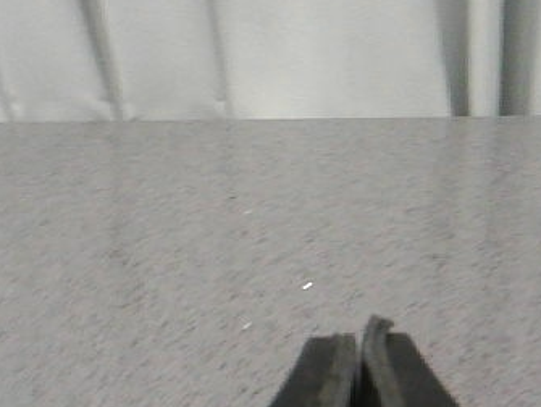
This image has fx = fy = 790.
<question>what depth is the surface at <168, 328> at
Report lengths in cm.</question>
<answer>Around 42.0 cm.</answer>
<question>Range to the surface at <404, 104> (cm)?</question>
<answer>68.4 cm, roughly.</answer>
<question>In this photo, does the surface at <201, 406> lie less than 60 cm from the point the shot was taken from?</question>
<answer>yes</answer>
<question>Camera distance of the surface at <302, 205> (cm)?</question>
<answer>It's about 54.1 cm away.</answer>
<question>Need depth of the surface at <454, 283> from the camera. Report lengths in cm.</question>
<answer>It's about 44.3 cm away.</answer>
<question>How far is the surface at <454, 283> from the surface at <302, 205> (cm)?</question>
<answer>~13.5 cm</answer>
